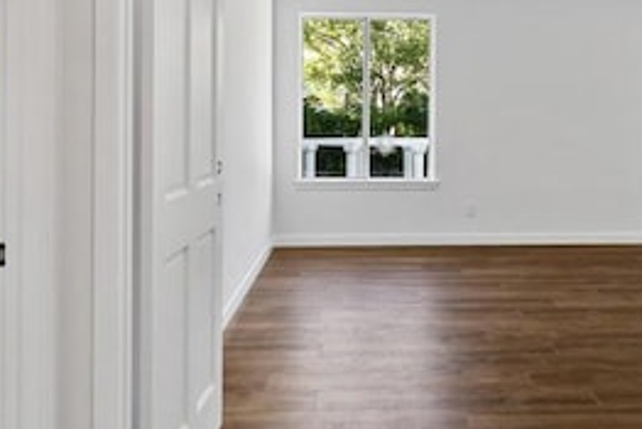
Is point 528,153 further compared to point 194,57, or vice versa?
point 528,153

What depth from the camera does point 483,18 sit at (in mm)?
7025

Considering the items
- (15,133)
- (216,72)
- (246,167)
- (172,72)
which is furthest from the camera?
(246,167)

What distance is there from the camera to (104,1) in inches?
80.6

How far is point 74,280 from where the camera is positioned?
6.99 ft

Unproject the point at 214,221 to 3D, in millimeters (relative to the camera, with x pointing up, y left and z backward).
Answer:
(-17, 396, -3019)

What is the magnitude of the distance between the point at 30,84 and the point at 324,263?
4.68 m

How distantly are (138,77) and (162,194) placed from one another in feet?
1.19

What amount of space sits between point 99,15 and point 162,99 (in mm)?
358

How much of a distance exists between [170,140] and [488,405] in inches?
71.7

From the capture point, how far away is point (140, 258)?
90.1 inches

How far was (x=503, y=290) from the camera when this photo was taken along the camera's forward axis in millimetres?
5434

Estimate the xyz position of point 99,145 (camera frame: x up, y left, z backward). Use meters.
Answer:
(0.19, 0.58, -2.09)

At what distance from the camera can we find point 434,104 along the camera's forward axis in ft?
23.6

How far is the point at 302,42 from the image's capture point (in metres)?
7.20

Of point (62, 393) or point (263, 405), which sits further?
point (263, 405)

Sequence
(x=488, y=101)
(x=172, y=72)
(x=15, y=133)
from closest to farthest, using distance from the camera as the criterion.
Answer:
(x=15, y=133) → (x=172, y=72) → (x=488, y=101)

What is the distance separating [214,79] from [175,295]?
873 mm

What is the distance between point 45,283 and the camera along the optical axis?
6.66 feet

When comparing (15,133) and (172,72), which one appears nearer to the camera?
(15,133)

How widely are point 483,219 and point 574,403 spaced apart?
13.2 feet

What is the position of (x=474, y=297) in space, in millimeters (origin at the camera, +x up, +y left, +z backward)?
(-553, -1051, -5238)

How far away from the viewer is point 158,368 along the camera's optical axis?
2.38 meters
